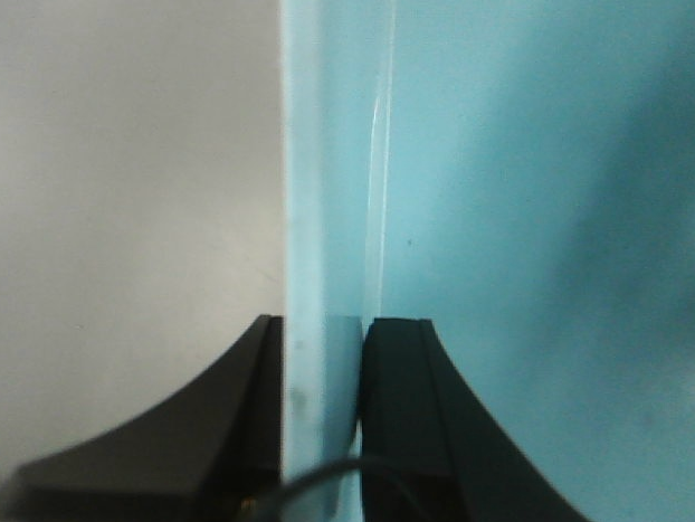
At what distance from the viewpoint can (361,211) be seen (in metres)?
0.199

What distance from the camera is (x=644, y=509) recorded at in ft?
0.645

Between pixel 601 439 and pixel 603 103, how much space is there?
11.9 cm

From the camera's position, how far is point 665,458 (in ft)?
0.643

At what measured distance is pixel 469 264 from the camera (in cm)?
21.3

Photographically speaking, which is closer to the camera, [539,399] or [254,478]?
[254,478]

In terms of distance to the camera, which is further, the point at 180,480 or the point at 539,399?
the point at 539,399

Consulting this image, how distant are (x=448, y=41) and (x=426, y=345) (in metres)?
0.135

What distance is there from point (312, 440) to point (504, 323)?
14.7cm

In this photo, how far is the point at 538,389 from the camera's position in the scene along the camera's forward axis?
0.210 meters

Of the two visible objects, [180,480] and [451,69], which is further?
[451,69]

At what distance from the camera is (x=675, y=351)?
0.642ft

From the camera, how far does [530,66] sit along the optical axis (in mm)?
195

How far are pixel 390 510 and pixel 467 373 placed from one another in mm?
148

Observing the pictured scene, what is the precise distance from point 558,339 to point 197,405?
16.1 cm

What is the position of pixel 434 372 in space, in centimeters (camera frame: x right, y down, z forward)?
(1.5, 1.9, 9.5)

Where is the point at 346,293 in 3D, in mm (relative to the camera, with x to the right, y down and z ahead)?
(0, 9, 157)

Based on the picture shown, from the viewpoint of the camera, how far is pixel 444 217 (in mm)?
213

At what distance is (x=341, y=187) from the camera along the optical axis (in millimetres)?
167

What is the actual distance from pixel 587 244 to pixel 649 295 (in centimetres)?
2.7

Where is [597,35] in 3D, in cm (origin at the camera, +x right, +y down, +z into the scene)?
(8.4, -7.6, 18.6)

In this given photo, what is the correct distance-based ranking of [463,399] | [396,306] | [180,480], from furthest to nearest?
[396,306] > [463,399] > [180,480]

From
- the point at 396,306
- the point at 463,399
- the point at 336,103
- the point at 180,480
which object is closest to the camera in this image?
the point at 180,480
